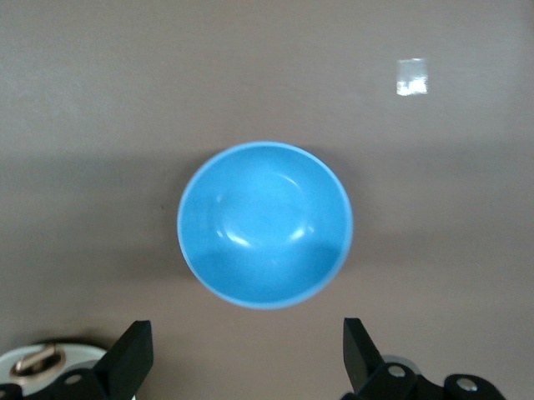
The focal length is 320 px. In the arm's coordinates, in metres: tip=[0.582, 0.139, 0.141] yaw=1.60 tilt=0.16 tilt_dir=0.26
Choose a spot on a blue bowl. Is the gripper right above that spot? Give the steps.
Blue bowl: at (265, 216)
Going straight down, the gripper lands at: (252, 235)
Offset right in the picture ≈ 0.013 m
Offset up in the picture ≈ 0.018 m
Picture right, in the arm's axes = (cos(yaw), sin(yaw)) = (cos(1.60), sin(1.60)) = (-0.029, 1.000)
Picture up, in the arm's axes = (-sin(yaw), cos(yaw)) = (-1.000, -0.029)
Move = offset right × picture right + offset up × picture up = 0.013 × (-0.029, 1.000) + 0.018 × (-1.000, -0.029) = (-0.018, 0.012) m
Goal = tip + move = (0.582, 0.139) + (-0.018, 0.012) = (0.564, 0.151) m
Length of the move = √((-0.018)² + 0.012²) = 0.022 m
Lined up (within 0.02 m)? 0.022 ≥ 0.02, so no
